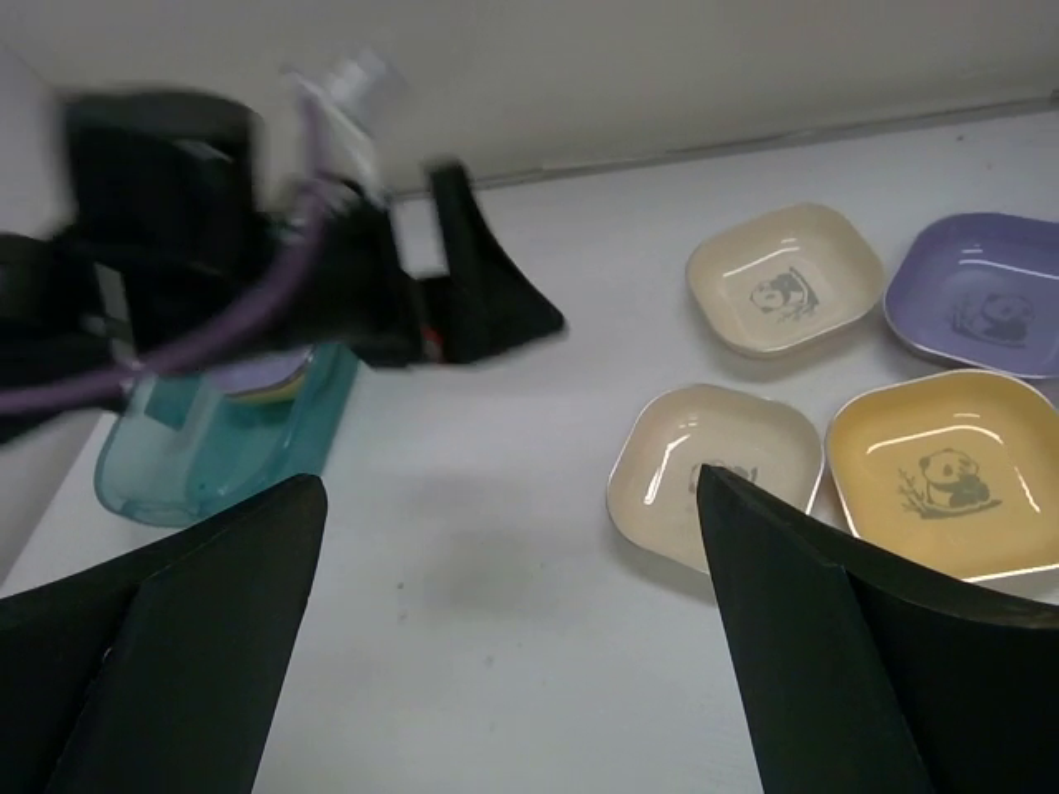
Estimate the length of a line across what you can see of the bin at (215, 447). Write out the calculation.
Actual size ~ 24.7 cm
Edges: (97, 466), (339, 420)
Apparent size = sqrt((339 - 97)**2 + (466 - 420)**2) = 246 px
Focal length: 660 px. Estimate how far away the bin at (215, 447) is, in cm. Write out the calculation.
Distance from the camera = focal length * actual size / apparent size = 660 * 24.7 / 246 = 66.3 cm
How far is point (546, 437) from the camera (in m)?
0.58
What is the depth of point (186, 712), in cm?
9.0
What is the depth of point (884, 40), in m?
0.59
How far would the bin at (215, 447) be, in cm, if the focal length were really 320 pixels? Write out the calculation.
Distance from the camera = focal length * actual size / apparent size = 320 * 24.7 / 246 = 32.1 cm
